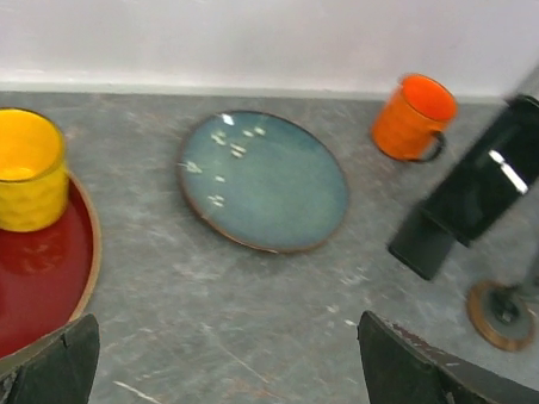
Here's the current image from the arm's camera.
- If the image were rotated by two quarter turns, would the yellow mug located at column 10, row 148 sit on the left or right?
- Right
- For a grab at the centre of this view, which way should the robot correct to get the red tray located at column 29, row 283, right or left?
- Left
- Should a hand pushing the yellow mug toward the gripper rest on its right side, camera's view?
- No
